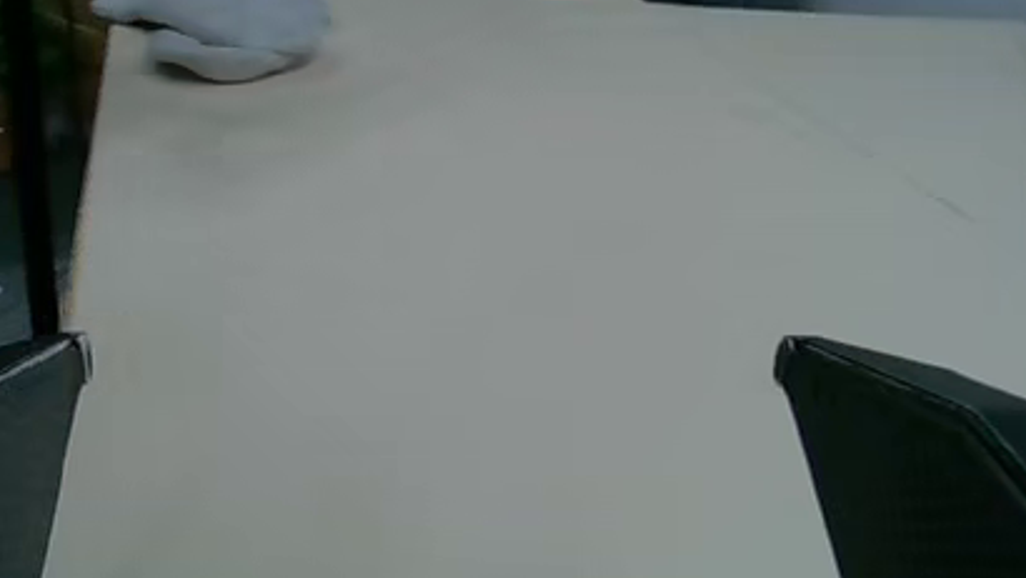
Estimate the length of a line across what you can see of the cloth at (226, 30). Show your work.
Actual span ≈ 12.5 cm
Endpoints: (93, 7), (317, 47)
Span in pixels = √((317 - 93)² + (47 - 7)²) = 228 px
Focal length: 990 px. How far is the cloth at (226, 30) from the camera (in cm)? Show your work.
Depth = focal length · actual span / span in pixels = 990 · 12.5 / 228 = 54.3 cm
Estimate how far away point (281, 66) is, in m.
0.527
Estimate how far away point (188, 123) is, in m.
0.461
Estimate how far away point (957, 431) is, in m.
0.074
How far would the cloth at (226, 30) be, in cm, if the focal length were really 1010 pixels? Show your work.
Depth = focal length · actual span / span in pixels = 1010 · 12.5 / 228 = 55.4 cm
